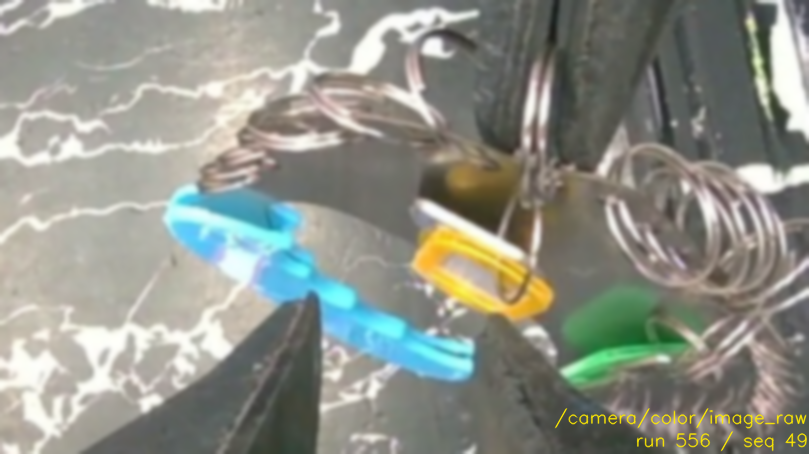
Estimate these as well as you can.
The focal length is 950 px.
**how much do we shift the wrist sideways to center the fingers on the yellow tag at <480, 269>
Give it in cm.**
Right by 1.5 cm.

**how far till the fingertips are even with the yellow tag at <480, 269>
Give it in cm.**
Approximately 0.6 cm.

